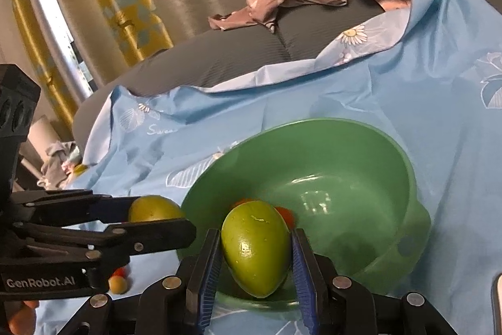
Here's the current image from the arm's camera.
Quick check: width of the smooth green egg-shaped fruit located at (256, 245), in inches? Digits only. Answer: 1.1
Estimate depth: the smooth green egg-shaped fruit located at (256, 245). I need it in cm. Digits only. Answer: 10.0
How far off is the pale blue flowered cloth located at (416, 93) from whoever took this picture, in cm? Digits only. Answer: 37.5
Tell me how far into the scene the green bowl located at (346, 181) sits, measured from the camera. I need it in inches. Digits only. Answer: 10.1
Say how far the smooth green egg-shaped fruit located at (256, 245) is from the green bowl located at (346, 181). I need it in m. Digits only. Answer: 0.187
